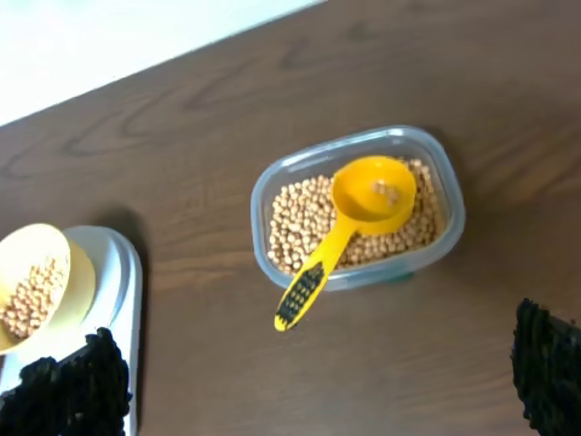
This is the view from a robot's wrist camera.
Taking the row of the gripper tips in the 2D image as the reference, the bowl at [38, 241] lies above it.
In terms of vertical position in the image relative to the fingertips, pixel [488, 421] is further down.
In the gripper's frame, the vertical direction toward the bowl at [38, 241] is down.
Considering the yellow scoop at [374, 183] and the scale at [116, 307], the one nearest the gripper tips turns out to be the yellow scoop.
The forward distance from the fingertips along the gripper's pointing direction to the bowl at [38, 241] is 264 mm.
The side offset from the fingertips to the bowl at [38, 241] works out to 264 mm to the left.
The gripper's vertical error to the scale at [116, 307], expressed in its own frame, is 164 mm down.
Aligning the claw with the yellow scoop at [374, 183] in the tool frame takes 56 mm to the right and 39 mm down.
